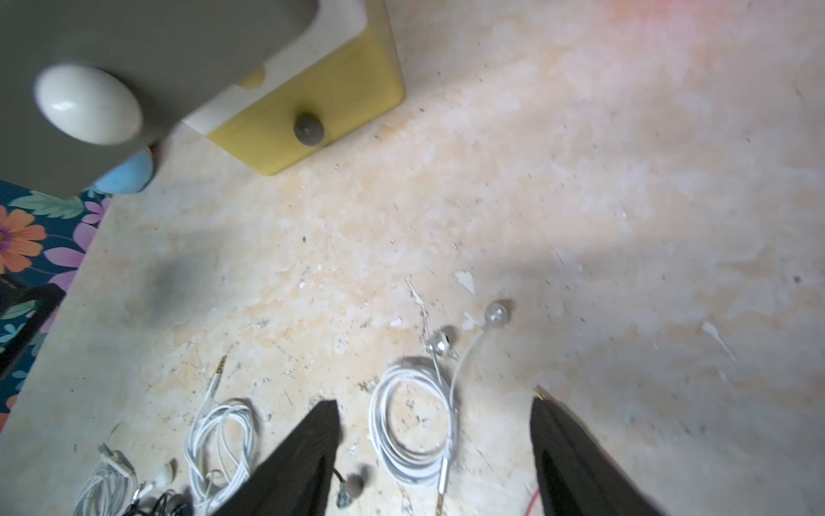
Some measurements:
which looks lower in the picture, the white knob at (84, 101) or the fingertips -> the fingertips
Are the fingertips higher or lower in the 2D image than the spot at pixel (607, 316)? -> lower
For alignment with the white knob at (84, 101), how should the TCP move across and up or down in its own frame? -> left: 141 mm, then up: 86 mm
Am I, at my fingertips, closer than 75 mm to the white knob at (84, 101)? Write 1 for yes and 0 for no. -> 0
